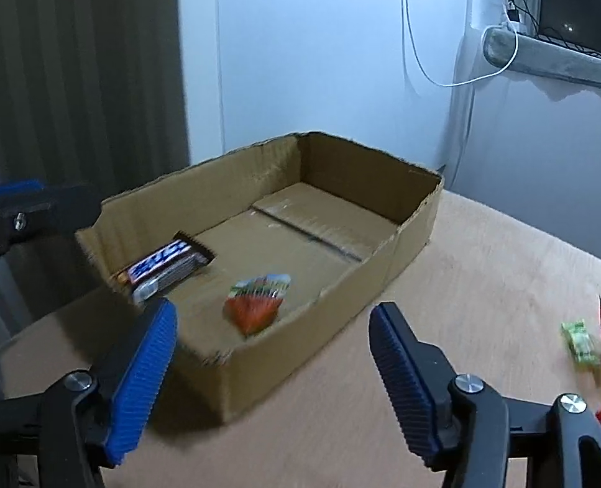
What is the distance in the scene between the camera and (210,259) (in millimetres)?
281

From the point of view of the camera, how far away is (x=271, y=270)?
298 mm

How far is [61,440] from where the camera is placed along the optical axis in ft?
0.178

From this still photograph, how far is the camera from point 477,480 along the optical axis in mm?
52

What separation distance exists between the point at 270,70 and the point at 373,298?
0.229m

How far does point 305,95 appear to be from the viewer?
0.392 meters

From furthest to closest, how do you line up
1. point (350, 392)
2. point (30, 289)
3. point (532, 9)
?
point (532, 9) > point (30, 289) > point (350, 392)

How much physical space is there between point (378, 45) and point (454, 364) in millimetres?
409

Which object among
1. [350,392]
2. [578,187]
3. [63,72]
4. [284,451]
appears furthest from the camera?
[578,187]

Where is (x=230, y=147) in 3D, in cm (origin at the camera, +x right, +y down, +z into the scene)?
(-6.4, -8.8, 34.0)

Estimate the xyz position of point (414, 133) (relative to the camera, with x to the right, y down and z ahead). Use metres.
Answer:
(0.206, -0.191, 0.640)

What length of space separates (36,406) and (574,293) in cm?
37.2

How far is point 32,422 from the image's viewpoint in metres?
0.061

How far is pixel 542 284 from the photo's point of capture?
29.1cm

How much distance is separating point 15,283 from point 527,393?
0.491 meters

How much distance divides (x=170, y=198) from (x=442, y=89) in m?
0.596

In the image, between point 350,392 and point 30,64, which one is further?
point 30,64

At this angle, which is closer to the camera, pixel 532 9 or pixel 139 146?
pixel 139 146

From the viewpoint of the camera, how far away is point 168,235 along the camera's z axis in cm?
30.6

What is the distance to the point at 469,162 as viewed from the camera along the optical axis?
78.6 centimetres

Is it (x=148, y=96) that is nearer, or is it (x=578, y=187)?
(x=148, y=96)

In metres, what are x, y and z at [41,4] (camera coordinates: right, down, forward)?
(-0.238, -0.219, 0.242)

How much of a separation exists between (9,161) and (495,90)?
2.706 feet
